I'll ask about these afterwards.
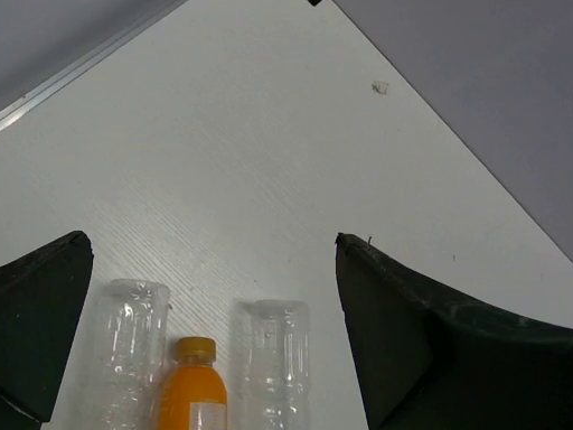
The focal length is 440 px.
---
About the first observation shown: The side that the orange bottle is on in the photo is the left.
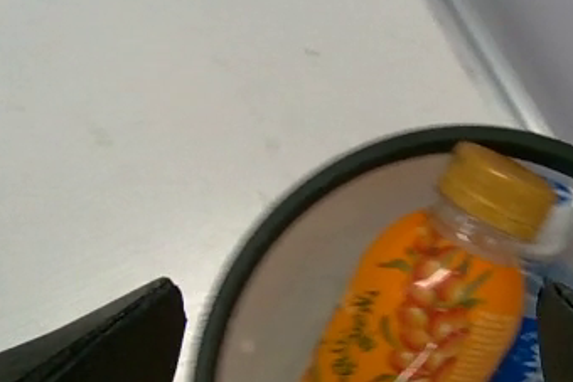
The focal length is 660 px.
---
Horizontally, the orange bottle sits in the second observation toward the right.
